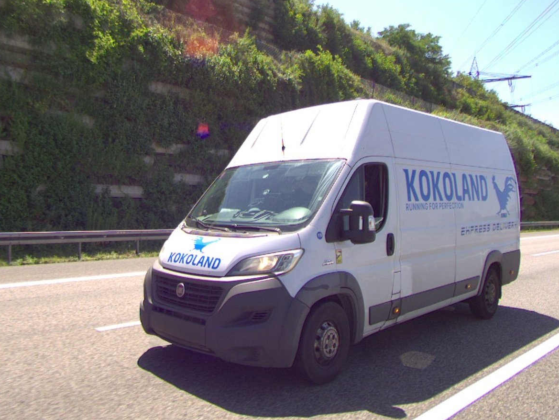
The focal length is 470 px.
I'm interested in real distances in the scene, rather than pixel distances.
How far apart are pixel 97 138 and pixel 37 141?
2.45 metres

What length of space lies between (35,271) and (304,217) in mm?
7777

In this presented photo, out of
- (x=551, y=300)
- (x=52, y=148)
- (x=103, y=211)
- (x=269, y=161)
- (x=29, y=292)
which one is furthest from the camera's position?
(x=103, y=211)

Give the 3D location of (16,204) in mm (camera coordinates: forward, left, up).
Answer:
(13900, 8266, 158)

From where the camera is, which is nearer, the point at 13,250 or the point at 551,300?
the point at 551,300

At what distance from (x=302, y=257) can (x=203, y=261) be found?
1.13m

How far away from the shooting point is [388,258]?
499 centimetres

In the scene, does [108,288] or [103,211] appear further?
[103,211]

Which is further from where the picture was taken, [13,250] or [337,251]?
[13,250]

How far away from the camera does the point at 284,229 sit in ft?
15.5

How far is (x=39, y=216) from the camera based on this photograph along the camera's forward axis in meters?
14.6

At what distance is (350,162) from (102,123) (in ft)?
46.5

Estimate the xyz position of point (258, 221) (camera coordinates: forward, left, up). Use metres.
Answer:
(5.12, 0.23, -0.12)

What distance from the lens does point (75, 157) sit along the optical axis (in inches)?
621

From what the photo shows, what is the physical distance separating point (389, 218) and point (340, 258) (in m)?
0.82

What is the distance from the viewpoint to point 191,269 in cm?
506

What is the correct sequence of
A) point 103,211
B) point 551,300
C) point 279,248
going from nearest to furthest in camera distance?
1. point 279,248
2. point 551,300
3. point 103,211

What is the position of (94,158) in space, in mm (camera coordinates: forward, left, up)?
(16325, 6621, 1782)

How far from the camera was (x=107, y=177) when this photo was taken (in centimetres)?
1712

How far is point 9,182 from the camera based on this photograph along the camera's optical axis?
14039mm

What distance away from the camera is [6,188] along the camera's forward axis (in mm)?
13800

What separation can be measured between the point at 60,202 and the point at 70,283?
24.9ft

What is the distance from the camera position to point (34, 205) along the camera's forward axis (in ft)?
47.1
